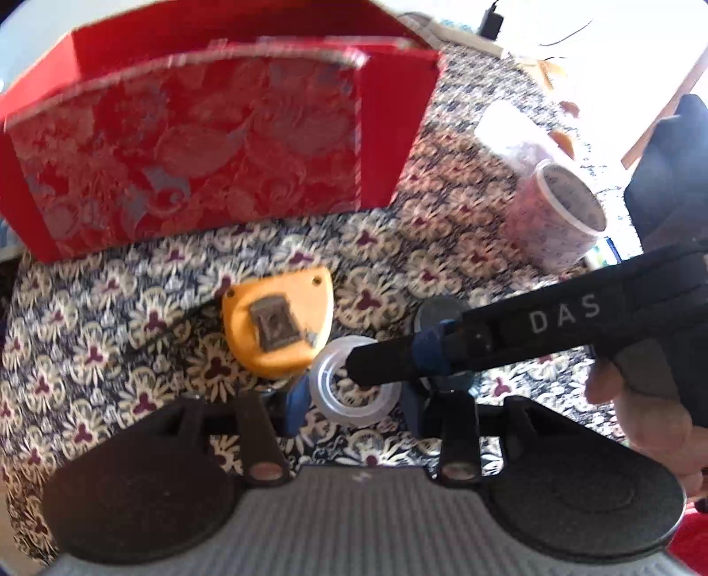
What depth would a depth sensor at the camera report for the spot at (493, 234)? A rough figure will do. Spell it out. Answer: Twenty-six centimetres.
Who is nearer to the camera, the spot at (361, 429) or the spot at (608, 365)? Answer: The spot at (608, 365).
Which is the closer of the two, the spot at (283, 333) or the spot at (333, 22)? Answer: The spot at (283, 333).
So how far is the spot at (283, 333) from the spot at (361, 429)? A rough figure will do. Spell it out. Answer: Seven centimetres.
